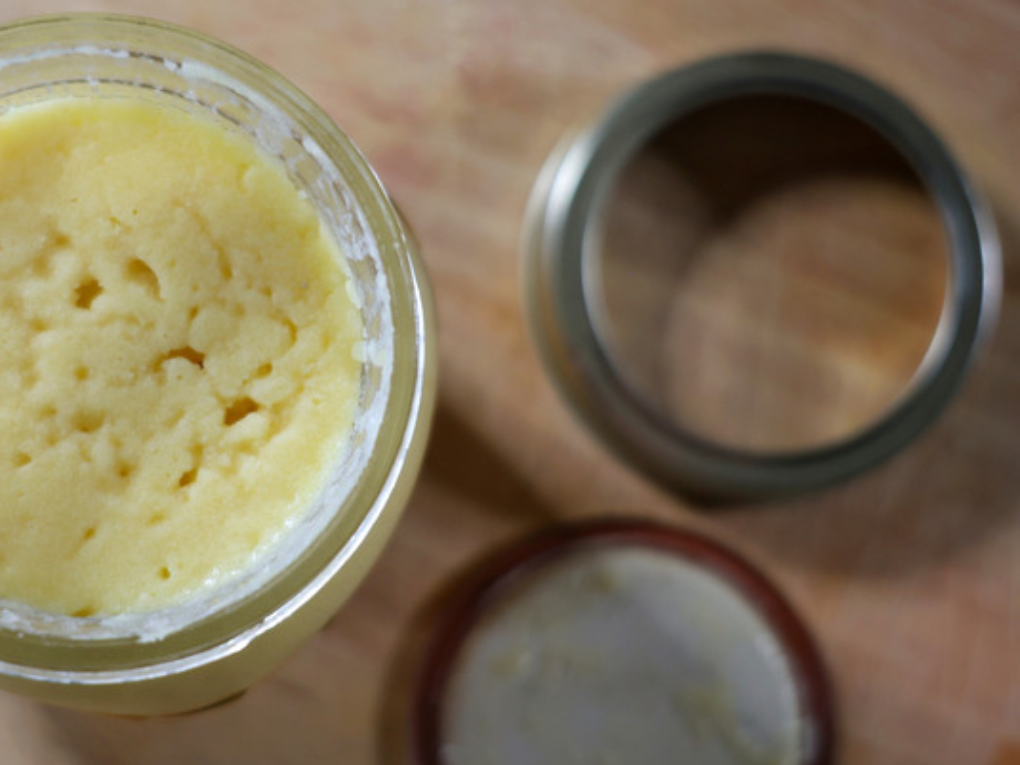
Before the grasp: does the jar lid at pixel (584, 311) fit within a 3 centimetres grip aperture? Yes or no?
No
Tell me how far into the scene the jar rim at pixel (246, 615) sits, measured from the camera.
20.7 centimetres
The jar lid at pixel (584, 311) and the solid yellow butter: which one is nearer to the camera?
The solid yellow butter
